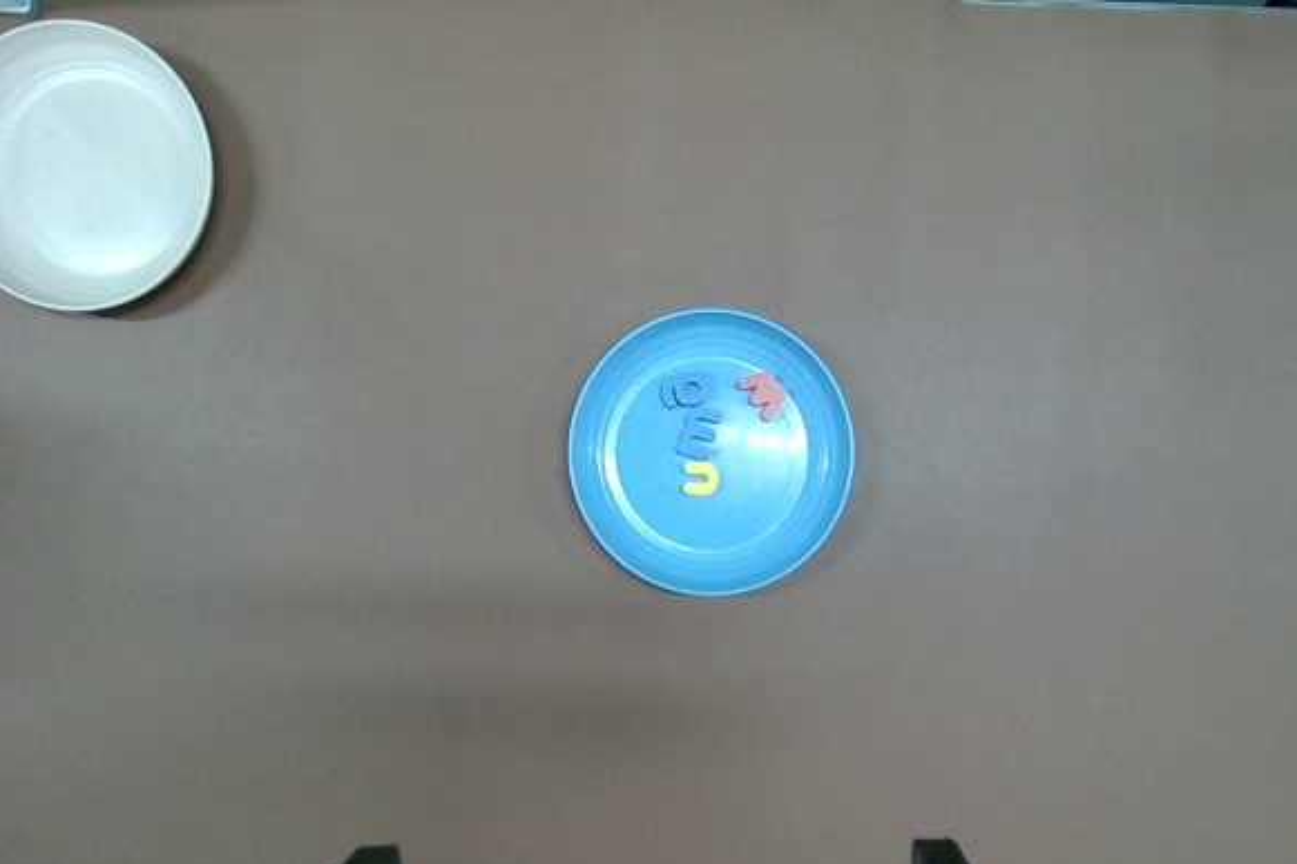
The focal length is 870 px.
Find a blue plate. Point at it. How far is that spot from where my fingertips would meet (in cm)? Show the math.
Where the fingertips would meet: at (660, 853), depth ≈ 16.4 cm
Blue plate: at (708, 436), depth ≈ 61.3 cm
Forward = object depth − fingertip depth = 61.3 − 16.4 = 44.9 cm
Right of the fingertips ≈ 0.5 cm
Down from the fingertips ≈ -13.3 cm
Distance = √(forward² + right² + down²) = √(44.9² + 0.5² + (-13.3)²) = 46.8 cm
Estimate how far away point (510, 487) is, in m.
0.62
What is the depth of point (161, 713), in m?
0.64
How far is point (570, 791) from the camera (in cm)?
63.3
